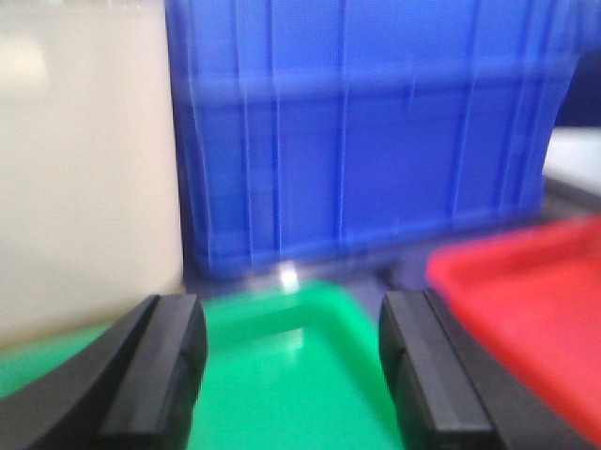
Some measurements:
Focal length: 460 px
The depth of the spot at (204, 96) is 37.5 centimetres.
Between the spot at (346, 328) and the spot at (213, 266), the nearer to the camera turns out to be the spot at (346, 328).
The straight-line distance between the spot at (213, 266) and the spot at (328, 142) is 15.8 centimetres.
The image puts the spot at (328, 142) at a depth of 42.8 centimetres.
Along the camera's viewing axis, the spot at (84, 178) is 33.1 centimetres out.
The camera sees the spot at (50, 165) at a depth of 31.8 centimetres.
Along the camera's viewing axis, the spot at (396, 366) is 9.3 centimetres out.
